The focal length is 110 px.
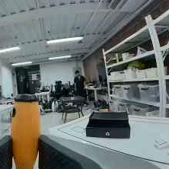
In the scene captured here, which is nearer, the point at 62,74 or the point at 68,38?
the point at 68,38

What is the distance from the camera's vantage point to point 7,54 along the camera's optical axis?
4283 mm

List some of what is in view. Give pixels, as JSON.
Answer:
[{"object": "screwdriver", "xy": [26, 136]}]

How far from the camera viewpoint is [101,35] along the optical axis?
5092 millimetres

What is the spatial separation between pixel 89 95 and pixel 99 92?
1026 millimetres

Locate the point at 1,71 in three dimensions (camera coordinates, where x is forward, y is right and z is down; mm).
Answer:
(4206, -3604, -595)

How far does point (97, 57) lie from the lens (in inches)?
237.76

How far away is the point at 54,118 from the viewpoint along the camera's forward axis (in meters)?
3.614

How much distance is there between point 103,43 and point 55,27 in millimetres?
2419

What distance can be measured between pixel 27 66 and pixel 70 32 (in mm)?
2682

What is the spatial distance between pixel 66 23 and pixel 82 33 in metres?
1.121

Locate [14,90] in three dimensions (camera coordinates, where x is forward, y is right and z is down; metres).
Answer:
(4.939, -3.325, 0.332)

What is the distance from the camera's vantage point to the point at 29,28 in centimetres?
304.3

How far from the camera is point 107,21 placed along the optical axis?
3.984 metres

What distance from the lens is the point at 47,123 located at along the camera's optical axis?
3.172 metres

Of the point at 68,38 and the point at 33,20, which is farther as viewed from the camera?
the point at 68,38

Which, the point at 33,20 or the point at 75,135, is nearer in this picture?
the point at 75,135

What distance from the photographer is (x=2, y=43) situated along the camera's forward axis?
334.2 cm
